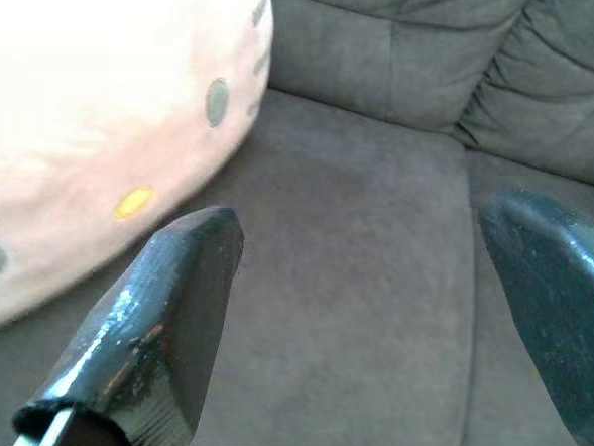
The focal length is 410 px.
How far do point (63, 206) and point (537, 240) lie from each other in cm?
27.8

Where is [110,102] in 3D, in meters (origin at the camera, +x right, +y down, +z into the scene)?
(-0.117, -0.076, 0.254)

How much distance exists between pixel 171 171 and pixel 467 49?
406mm

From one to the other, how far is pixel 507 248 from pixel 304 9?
0.48 metres

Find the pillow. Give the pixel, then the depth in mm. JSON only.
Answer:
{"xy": [101, 132], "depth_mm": 259}

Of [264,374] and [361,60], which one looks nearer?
[264,374]

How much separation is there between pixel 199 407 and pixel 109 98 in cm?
23.2

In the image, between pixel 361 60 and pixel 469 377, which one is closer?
pixel 469 377

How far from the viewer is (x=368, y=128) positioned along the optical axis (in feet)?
1.81

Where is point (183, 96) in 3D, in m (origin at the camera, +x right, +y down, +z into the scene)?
(-0.087, -0.096, 0.307)

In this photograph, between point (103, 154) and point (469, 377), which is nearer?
point (103, 154)

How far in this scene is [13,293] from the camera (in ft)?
0.94

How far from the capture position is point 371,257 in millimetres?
437

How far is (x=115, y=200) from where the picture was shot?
305 mm

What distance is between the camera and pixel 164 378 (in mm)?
62

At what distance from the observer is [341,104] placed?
55.9 cm

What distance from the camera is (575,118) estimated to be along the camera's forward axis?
0.53 m

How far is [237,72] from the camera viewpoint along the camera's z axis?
36.3cm
